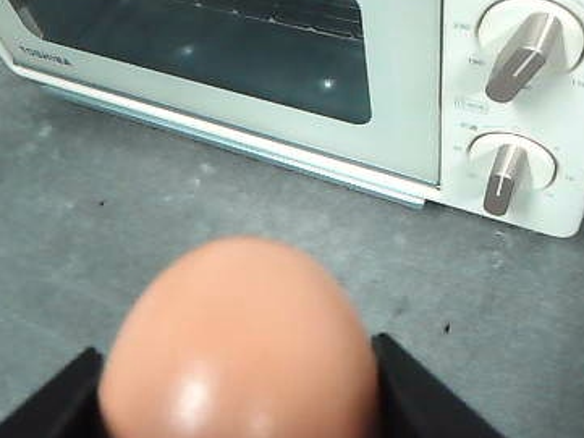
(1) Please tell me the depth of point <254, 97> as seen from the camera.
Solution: 0.386 m
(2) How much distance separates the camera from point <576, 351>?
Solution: 0.359 m
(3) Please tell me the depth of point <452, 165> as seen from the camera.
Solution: 0.347 m
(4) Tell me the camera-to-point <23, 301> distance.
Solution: 0.416 m
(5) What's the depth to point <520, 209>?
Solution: 0.352 m
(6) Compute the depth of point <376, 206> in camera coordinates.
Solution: 0.416 m
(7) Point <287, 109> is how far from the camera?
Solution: 0.379 m
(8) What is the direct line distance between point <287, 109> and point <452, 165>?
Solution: 0.089 m
